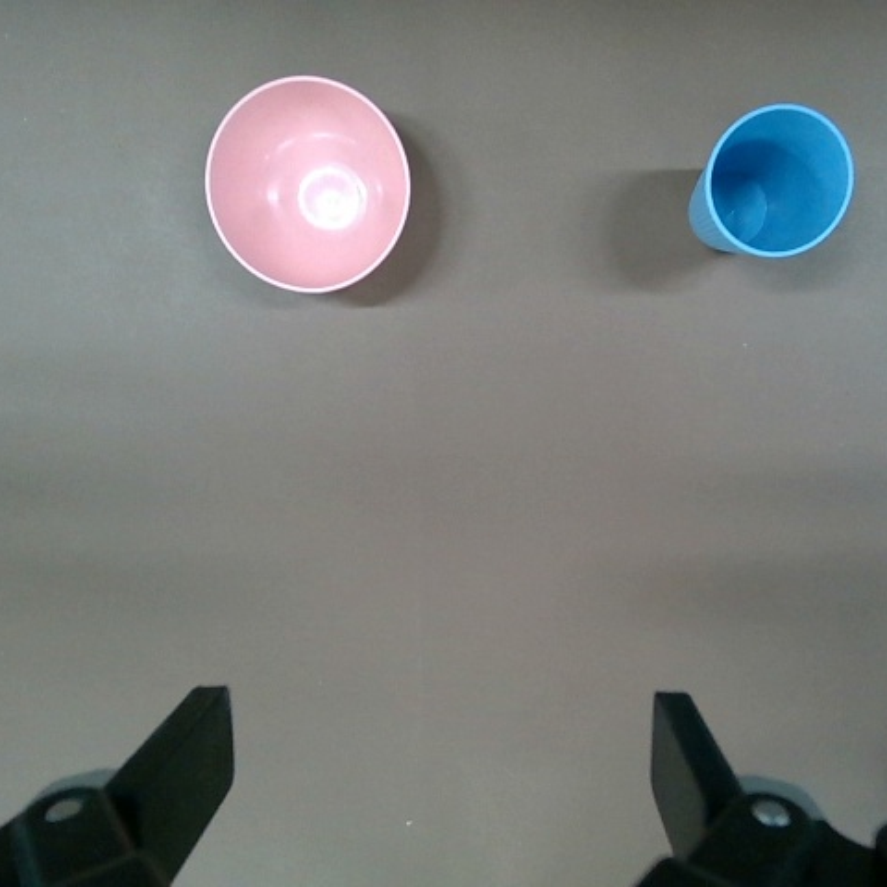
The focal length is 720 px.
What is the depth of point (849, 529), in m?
0.536
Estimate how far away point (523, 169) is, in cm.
50.4
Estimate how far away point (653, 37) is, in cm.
48.5
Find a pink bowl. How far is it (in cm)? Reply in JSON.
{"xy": [309, 167], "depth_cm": 50.2}
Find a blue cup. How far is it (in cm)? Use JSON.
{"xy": [773, 193], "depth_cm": 48.7}
